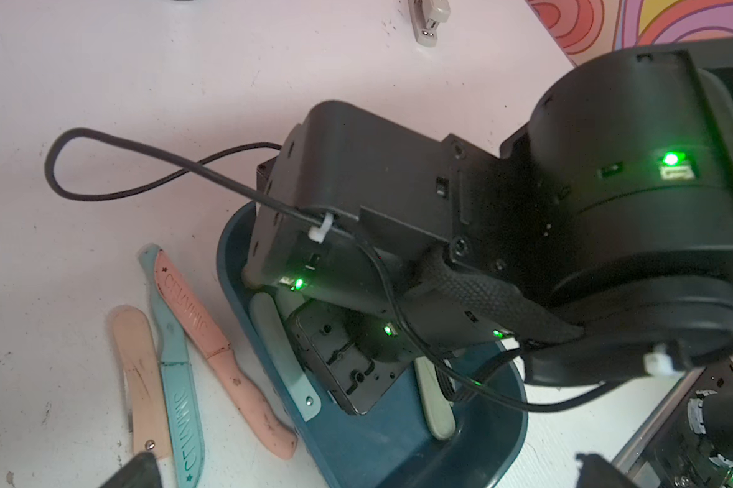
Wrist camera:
[INFO] the folded pink knife at pixel <141, 378> side-to-side offset: left by 14.6 cm
[INFO] the opened pink knife at pixel <223, 353> side-to-side offset: left by 9.8 cm
[INFO] the teal knife at pixel <180, 409> side-to-side offset: left by 12.0 cm
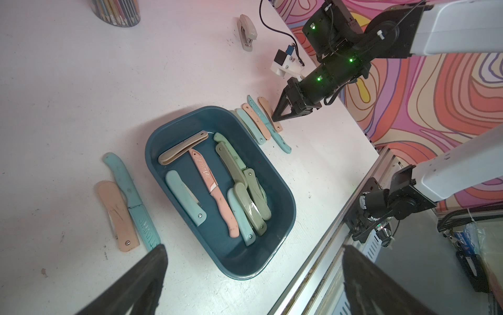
[INFO] the green knives side-to-side offset: left by 1.2 cm
[INFO] the pink knife at pixel <218, 198> side-to-side offset: left by 5.7 cm
[INFO] the pale blue knife at pixel <185, 197> side-to-side offset: left by 10.6 cm
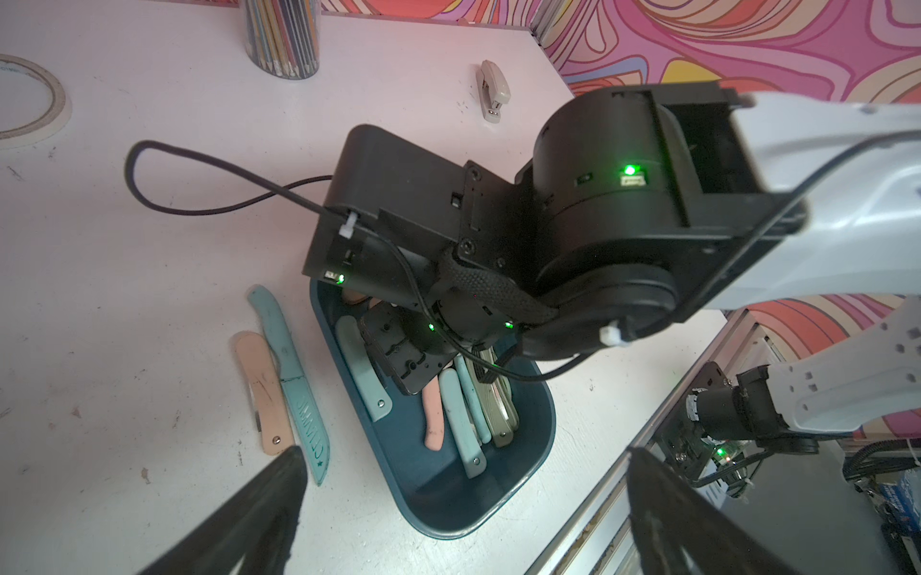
[INFO] the pink folded knife at pixel <264, 393> side-to-side offset: left by 16.1 cm
[INFO] the opened teal knife at pixel <294, 388> side-to-side offset: left by 14.0 cm
[INFO] the dark teal storage box at pixel <448, 532> side-to-side offset: left by 0.9 cm
